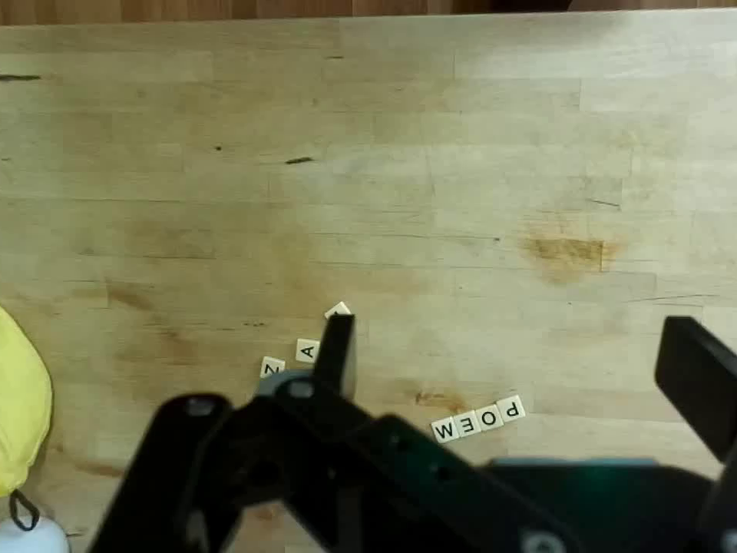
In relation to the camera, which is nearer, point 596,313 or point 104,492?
point 596,313

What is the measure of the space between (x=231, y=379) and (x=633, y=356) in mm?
329

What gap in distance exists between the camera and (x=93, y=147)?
0.480 m

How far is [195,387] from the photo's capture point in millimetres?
500

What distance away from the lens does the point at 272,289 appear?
47.0 centimetres

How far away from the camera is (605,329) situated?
1.381ft

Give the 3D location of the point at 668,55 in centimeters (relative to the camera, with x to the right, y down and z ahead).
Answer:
(20.7, -15.3, 38.0)

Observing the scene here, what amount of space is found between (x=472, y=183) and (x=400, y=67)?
0.102 m

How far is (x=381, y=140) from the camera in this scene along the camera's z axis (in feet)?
1.413

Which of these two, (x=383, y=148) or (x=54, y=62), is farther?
(x=54, y=62)

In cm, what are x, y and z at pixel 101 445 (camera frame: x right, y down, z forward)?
(-24.4, 15.5, 53.0)

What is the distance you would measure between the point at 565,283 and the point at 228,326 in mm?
277

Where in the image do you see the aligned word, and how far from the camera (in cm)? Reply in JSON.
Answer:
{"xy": [472, 422], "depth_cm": 45.1}

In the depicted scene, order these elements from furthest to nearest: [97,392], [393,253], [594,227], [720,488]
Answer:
[97,392] > [393,253] > [594,227] > [720,488]

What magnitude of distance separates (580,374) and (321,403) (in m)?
0.368

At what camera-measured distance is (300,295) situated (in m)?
0.466

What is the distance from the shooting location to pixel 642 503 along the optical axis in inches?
3.31

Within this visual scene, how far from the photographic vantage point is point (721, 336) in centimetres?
40.5
